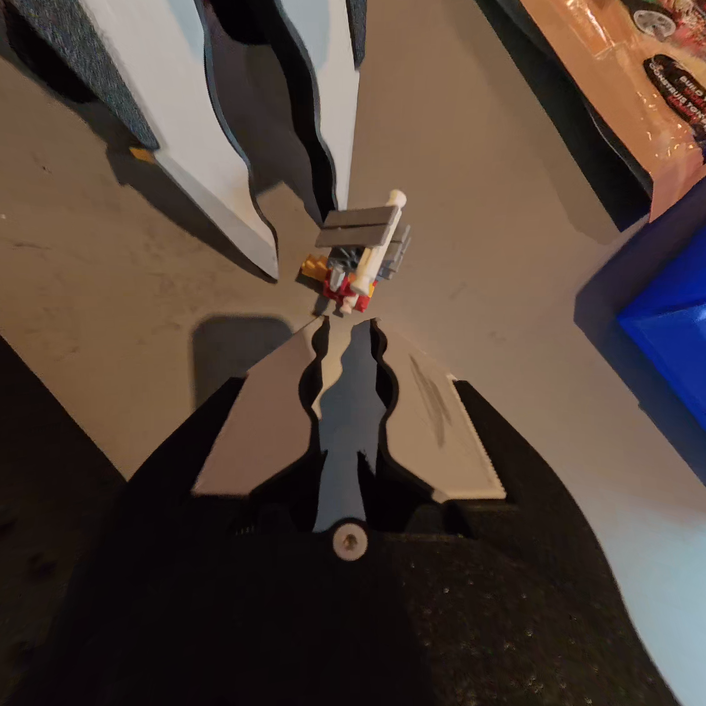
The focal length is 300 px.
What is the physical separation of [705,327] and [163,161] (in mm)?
216

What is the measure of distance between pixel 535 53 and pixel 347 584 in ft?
0.930

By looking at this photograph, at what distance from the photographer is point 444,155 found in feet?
0.560

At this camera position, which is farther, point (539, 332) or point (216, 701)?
point (539, 332)

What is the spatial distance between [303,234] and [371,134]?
0.070 m

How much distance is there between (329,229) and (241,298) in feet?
0.210

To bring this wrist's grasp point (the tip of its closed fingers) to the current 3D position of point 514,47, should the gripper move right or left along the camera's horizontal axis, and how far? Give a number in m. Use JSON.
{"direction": "right", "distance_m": 0.098}

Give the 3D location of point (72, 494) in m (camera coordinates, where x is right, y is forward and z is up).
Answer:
(-0.114, 0.120, -0.057)

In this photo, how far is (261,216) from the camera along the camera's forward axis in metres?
0.118

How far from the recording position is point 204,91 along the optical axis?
0.277 ft

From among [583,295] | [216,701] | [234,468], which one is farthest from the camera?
[583,295]

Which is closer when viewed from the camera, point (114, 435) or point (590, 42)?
point (114, 435)

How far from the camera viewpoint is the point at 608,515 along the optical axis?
0.170 m

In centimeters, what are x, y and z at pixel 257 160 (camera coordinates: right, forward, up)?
(-5.0, 15.5, 10.1)

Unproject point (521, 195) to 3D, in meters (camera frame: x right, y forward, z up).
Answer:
(0.100, 0.176, 0.094)

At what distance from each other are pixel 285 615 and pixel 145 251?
16.2 cm

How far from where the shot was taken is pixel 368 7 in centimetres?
16.9

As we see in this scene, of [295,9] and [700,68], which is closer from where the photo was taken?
[295,9]

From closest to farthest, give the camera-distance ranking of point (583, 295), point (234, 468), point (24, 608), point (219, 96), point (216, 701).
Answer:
point (216, 701) → point (234, 468) → point (24, 608) → point (219, 96) → point (583, 295)

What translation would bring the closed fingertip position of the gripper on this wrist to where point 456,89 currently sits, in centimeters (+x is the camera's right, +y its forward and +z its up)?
(6.0, 2.2, 14.0)

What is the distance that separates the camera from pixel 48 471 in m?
0.119

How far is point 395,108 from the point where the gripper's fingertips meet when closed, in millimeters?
127

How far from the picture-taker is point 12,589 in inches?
4.37

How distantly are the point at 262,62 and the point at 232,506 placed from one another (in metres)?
0.212

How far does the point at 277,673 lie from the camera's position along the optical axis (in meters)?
0.038

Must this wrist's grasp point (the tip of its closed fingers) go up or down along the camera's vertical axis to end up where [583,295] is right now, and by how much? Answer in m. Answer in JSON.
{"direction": "up", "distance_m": 0.019}

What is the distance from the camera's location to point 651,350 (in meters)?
0.167
